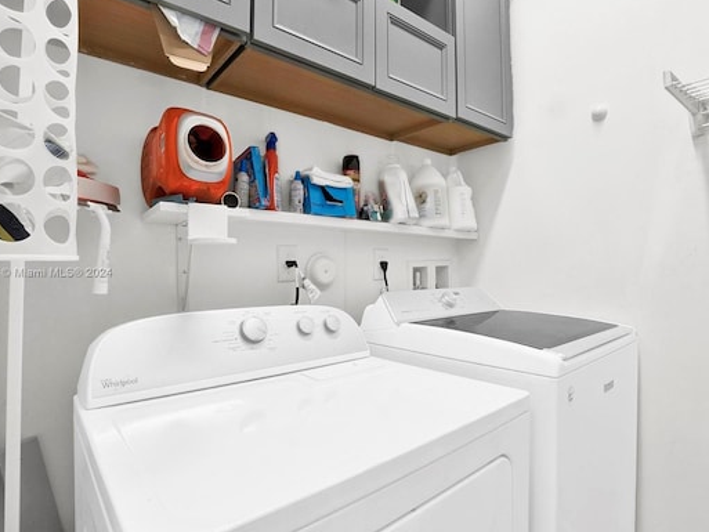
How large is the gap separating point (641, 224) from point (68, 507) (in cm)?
226

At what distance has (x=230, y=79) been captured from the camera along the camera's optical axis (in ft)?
4.81

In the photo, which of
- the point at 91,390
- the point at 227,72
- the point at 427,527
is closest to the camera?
the point at 427,527

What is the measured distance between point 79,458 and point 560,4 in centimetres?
247

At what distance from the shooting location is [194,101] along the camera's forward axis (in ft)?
4.93

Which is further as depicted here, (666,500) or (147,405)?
(666,500)

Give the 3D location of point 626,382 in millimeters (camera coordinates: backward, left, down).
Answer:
(-1460, -1038, 442)

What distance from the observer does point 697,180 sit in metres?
1.47

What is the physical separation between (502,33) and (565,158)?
719mm

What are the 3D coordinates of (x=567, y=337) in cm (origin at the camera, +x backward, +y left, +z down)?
(-126, -70, 23)

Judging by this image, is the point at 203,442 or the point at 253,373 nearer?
the point at 203,442

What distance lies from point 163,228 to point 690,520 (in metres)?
2.24

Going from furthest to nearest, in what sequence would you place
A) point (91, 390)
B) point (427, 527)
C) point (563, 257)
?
point (563, 257), point (91, 390), point (427, 527)

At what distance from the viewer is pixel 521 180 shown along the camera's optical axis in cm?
200

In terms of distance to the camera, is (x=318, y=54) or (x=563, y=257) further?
(x=563, y=257)

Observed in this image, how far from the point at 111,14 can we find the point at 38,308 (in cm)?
85

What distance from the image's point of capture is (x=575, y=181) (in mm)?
1805

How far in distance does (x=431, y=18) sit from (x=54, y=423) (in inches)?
86.4

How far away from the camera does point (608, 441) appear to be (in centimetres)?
131

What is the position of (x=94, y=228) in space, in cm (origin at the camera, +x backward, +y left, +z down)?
(-130, 80, -11)

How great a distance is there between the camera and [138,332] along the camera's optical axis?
1.05m

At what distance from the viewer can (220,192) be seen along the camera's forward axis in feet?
4.05

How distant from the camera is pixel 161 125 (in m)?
1.21
